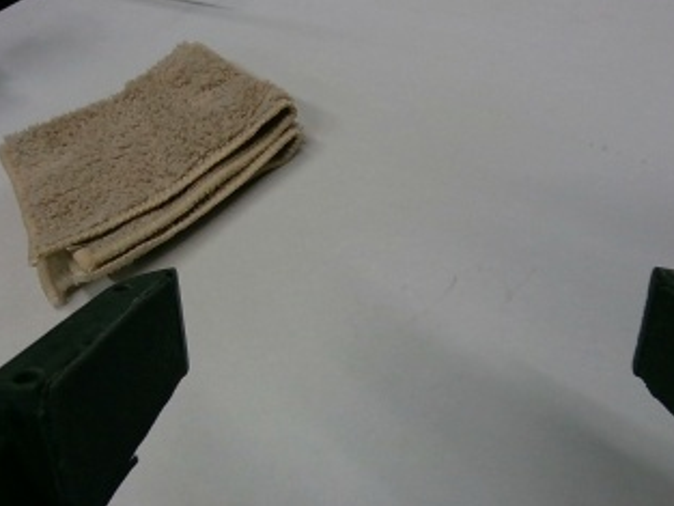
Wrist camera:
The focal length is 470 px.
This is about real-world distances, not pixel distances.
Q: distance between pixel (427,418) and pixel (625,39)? about 19.3 cm
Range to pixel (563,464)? about 11.2 cm
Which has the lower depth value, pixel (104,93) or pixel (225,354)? pixel (225,354)
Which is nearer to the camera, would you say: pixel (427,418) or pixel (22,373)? pixel (22,373)
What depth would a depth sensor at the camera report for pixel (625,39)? about 20.3 cm
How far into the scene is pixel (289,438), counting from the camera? about 13.8 cm
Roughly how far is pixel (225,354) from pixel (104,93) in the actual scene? about 24.6 cm
